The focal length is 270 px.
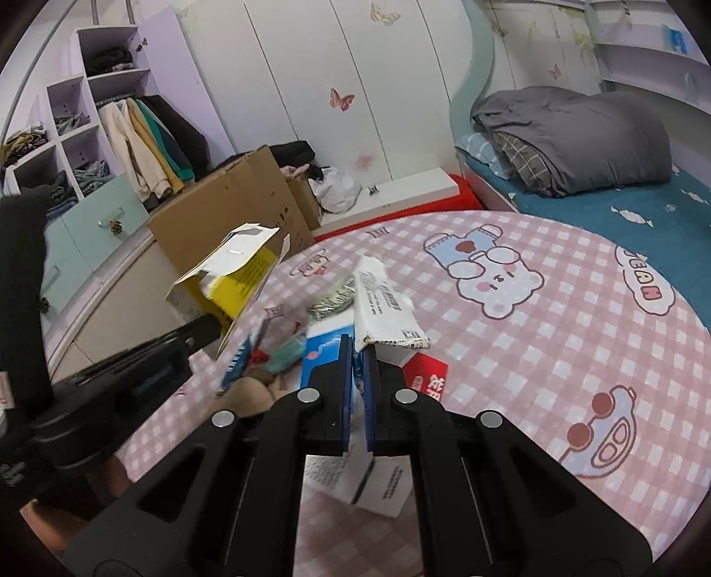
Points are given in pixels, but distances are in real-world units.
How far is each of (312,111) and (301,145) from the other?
0.662 feet

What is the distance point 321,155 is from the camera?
130.0 cm

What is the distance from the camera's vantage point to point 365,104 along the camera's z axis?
1.140 m

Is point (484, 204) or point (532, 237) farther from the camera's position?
point (484, 204)

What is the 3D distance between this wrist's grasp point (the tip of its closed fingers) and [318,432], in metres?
0.064

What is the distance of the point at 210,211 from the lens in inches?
28.57

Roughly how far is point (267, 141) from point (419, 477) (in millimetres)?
1469

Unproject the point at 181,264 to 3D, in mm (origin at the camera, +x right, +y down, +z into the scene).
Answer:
(-638, -31, 849)

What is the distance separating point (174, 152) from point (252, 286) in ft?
3.582

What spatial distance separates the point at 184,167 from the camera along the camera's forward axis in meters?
0.900

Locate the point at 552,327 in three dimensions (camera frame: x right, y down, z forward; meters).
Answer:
(0.137, 0.039, 0.155)

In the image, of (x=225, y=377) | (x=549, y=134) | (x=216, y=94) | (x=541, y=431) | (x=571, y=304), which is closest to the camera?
(x=541, y=431)

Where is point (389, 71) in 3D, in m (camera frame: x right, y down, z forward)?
(0.153, -0.952, 1.031)

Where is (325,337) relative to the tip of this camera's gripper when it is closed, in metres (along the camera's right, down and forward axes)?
(-0.022, 0.007, 0.049)

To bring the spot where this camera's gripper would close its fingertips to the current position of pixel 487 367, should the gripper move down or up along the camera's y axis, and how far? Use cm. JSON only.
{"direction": "down", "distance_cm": 2.5}

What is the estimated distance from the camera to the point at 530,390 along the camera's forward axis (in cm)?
13.0

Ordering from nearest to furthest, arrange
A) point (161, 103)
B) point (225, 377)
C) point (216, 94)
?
point (225, 377) → point (161, 103) → point (216, 94)

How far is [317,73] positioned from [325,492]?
142.5 centimetres

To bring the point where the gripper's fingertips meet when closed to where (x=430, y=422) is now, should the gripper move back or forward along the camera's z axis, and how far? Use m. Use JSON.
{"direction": "back", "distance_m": 0.063}

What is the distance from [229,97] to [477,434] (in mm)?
1542

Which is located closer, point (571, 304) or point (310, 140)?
point (571, 304)

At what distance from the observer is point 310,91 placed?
3.599 feet

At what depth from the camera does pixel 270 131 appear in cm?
120.8

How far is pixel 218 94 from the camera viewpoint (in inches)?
41.59

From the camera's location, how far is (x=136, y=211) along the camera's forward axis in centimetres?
79.4

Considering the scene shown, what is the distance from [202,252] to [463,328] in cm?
87.5

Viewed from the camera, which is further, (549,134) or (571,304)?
(549,134)
